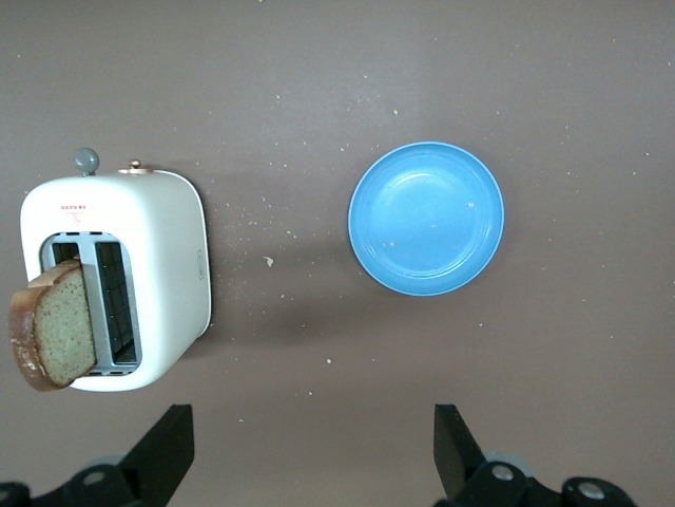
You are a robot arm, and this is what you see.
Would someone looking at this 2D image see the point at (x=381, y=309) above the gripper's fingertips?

yes

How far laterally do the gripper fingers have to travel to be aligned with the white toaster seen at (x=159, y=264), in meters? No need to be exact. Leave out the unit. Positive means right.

-0.17

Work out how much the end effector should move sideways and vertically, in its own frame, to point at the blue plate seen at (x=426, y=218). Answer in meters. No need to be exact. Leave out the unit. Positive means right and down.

(+0.12, -0.08)

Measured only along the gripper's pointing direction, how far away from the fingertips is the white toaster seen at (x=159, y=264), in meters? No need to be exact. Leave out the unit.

0.25

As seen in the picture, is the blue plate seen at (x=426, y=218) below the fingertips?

no

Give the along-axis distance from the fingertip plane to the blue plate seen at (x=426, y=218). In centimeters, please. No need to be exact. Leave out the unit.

38

